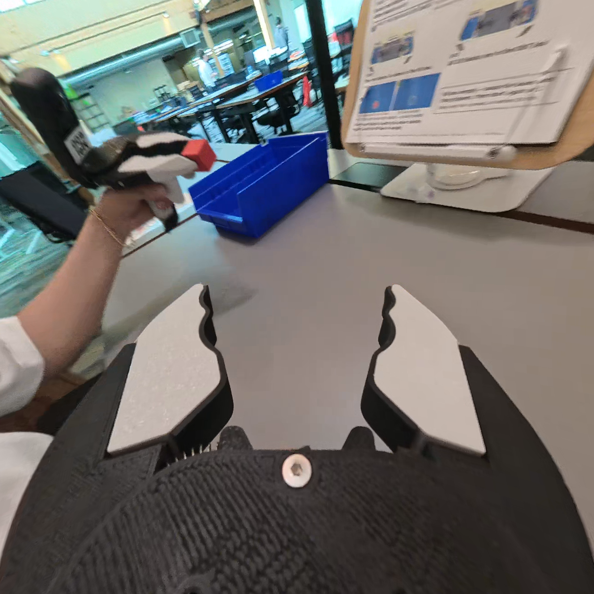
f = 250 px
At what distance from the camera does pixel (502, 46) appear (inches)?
10.5 in, roughly.

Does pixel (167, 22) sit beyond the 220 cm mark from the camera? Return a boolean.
True

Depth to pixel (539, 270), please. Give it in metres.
It's about 0.281 m away.

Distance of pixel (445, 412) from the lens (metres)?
Its depth is about 0.064 m.

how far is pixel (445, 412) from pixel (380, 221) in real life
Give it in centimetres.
Looks like 41.9 cm.

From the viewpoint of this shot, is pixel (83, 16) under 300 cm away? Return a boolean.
False

